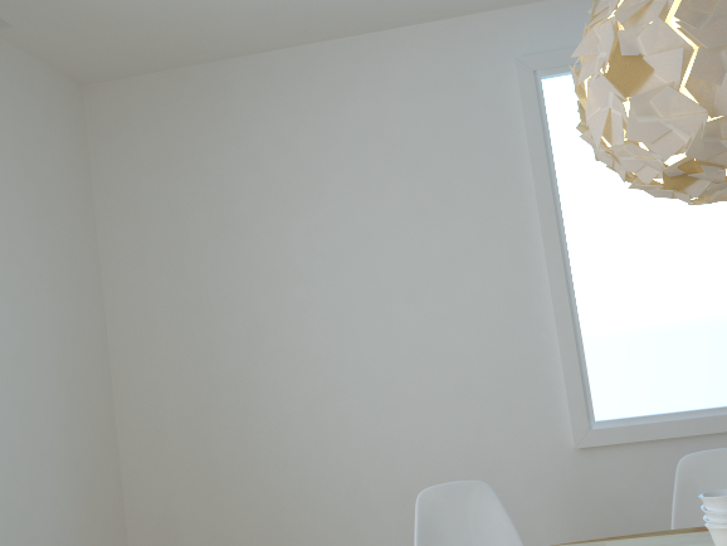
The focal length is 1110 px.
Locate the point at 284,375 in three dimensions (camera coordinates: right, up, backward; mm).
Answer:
(-328, -425, -4637)

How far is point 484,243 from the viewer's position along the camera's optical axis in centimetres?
455

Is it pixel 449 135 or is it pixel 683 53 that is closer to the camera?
pixel 683 53

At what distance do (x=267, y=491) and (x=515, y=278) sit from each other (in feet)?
4.39

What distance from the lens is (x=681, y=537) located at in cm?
318

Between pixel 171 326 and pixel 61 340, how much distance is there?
0.57 meters

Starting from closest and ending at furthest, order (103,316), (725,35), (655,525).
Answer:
(725,35), (655,525), (103,316)

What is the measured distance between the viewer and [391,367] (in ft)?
15.0

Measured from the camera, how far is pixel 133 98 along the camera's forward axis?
4.83 m

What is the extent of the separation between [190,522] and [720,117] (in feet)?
9.78

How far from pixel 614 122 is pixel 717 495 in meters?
1.00

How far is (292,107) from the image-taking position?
4711 millimetres

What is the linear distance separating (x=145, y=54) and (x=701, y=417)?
2.64 metres

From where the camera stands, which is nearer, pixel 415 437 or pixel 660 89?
pixel 660 89

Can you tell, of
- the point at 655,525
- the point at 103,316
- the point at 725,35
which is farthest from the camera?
the point at 103,316

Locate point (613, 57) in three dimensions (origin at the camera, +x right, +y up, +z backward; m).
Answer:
(0.58, 0.50, -2.59)

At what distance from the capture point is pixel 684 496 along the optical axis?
3.69 meters

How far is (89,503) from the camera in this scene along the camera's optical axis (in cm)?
436

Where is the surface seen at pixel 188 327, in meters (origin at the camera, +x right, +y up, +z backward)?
(-0.75, -0.23, -4.72)

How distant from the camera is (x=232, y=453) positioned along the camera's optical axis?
4650 mm

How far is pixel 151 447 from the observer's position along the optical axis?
4703 mm

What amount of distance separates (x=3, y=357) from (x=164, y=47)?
1.46m

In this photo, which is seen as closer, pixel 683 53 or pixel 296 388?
pixel 683 53
